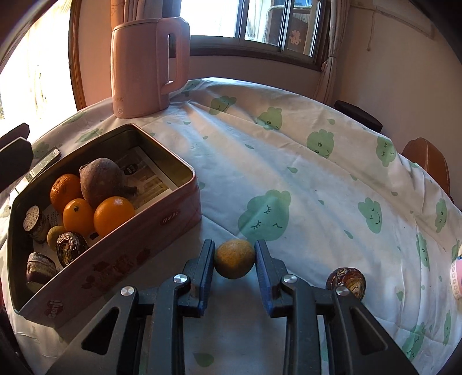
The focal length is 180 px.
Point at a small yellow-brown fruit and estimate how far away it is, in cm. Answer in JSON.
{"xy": [234, 258], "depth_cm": 10.2}
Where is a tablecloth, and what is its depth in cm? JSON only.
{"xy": [288, 161], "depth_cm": 22.2}
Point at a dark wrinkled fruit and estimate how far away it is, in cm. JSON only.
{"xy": [346, 280], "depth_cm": 10.3}
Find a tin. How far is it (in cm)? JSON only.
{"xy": [121, 253], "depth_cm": 9.6}
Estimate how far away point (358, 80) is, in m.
1.408
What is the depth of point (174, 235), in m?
0.133
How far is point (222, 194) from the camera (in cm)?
17.5
